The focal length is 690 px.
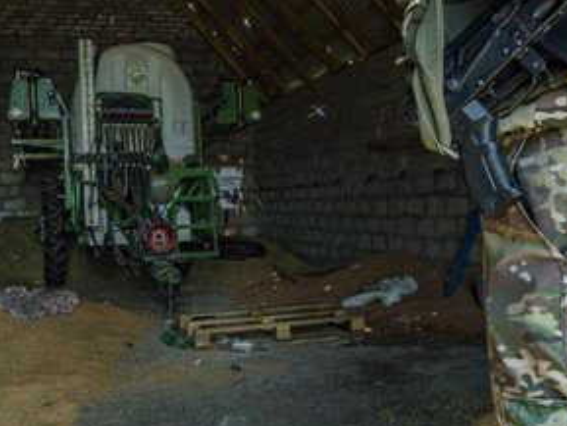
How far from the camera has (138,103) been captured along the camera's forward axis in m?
6.76

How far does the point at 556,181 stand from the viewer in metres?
1.14

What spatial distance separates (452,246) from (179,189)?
96.9 inches

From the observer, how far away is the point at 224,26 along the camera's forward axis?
1069cm

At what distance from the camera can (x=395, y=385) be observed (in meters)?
3.59

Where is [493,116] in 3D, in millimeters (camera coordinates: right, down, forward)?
(351, -166, 1226)

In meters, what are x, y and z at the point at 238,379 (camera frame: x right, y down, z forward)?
(-0.25, 0.88, 3.72)

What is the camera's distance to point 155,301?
668 cm

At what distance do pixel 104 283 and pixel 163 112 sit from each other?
1.99m

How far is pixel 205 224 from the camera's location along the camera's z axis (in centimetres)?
641

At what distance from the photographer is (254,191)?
11667 mm

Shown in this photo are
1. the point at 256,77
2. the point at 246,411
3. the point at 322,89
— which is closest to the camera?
the point at 246,411

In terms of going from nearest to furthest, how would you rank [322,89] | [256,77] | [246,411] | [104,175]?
[246,411], [104,175], [322,89], [256,77]

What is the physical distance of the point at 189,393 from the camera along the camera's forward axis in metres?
3.45

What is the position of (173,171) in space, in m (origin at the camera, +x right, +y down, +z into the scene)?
(-1.00, -0.38, 6.16)

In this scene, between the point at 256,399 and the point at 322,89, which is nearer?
the point at 256,399

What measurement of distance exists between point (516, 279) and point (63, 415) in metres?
2.48

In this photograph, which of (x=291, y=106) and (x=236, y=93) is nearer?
(x=236, y=93)

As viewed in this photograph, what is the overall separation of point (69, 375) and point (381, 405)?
162 cm

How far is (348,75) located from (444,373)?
5.09 meters

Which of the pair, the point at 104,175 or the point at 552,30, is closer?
the point at 552,30

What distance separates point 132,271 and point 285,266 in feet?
7.98

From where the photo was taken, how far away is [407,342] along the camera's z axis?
185 inches
